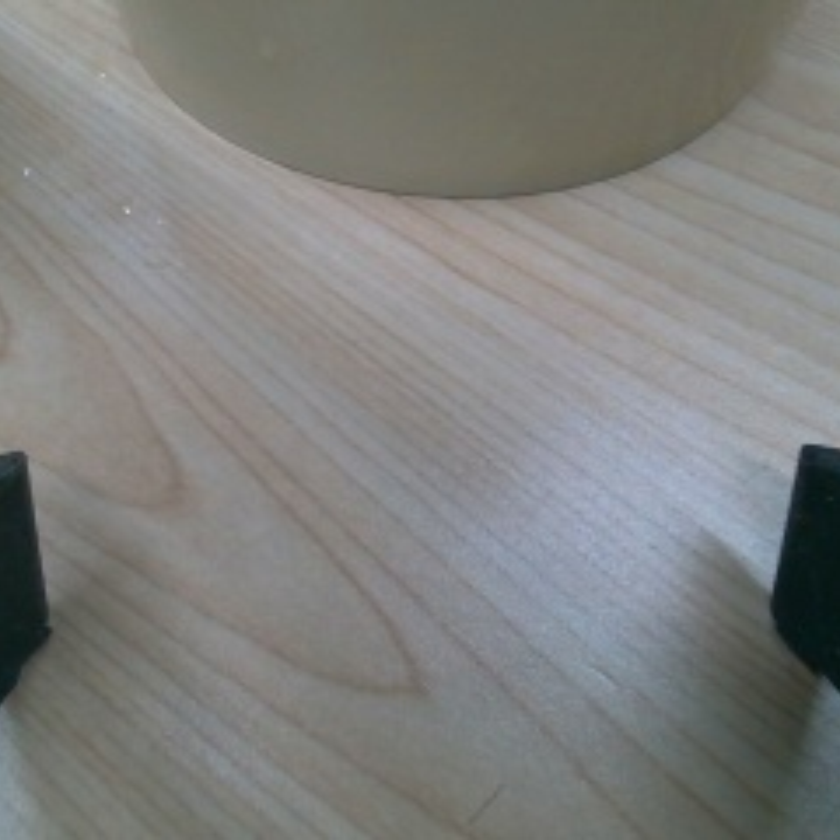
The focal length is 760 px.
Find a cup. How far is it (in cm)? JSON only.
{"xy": [439, 96], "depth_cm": 10.9}
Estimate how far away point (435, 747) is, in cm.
8.9
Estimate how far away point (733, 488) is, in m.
0.104
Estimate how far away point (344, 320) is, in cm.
11.6
